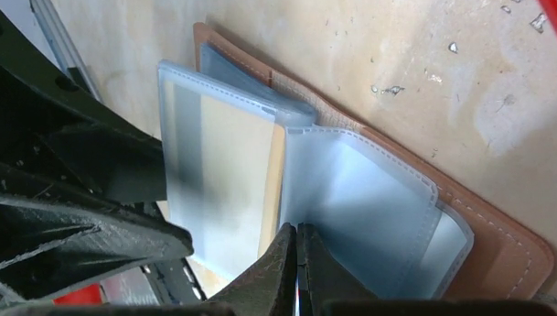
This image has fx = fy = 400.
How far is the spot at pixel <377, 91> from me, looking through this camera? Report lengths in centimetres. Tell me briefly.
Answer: Approximately 10.8 cm.
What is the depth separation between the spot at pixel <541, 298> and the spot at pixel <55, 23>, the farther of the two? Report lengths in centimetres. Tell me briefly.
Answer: Looks like 39.7 cm.
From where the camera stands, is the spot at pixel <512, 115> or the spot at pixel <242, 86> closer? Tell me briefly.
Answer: Looks like the spot at pixel <512, 115>.
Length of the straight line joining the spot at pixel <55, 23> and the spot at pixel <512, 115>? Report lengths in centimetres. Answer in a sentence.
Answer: I get 52.2 cm.
